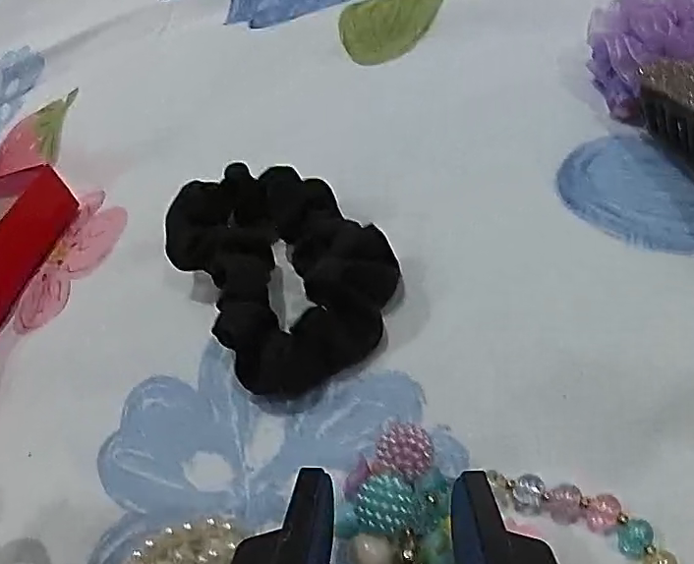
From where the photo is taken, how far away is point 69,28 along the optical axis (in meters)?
0.413

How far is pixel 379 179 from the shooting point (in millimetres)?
214

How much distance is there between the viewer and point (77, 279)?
240 millimetres

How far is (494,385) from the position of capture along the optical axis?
15.0 centimetres

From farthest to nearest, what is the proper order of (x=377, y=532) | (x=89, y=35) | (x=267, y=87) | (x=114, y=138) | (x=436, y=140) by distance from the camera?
(x=89, y=35)
(x=114, y=138)
(x=267, y=87)
(x=436, y=140)
(x=377, y=532)

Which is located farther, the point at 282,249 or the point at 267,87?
the point at 267,87

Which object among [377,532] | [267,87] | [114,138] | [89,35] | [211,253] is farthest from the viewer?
[89,35]

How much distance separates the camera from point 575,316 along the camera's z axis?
154 millimetres

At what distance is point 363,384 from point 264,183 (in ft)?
0.256

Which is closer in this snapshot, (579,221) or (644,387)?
(644,387)

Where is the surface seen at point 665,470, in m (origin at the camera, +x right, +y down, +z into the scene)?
(0.073, 0.043, 0.121)

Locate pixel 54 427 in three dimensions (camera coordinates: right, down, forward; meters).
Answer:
(-0.104, 0.049, 0.192)

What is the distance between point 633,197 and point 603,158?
23mm

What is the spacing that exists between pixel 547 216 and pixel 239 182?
100 mm

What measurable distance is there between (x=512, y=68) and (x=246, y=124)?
11.7cm

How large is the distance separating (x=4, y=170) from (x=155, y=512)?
1.002 feet

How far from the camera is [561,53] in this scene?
236mm

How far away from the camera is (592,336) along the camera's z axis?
0.148 meters

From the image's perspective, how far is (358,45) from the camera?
271mm

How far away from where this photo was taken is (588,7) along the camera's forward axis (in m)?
0.251

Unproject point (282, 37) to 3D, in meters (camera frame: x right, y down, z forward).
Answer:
(-0.034, -0.127, 0.295)

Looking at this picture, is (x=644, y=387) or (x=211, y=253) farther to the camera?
(x=211, y=253)

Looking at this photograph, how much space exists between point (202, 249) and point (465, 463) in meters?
0.106
